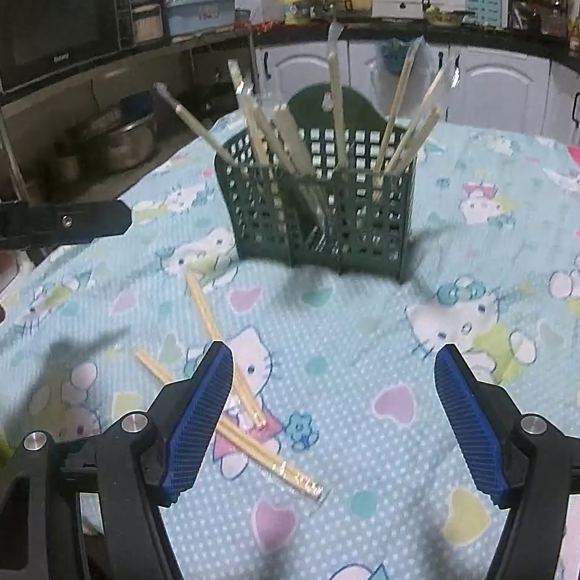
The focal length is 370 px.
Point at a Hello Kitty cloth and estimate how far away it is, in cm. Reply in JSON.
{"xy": [534, 271], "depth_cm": 32.9}
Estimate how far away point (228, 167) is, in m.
0.319
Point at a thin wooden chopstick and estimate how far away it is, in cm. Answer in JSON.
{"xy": [242, 387], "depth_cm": 24.9}
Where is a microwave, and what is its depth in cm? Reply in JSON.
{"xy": [55, 33], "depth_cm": 58.7}
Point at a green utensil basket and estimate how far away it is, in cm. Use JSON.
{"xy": [342, 219], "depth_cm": 31.9}
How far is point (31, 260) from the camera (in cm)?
74.4
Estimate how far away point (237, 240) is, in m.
0.370
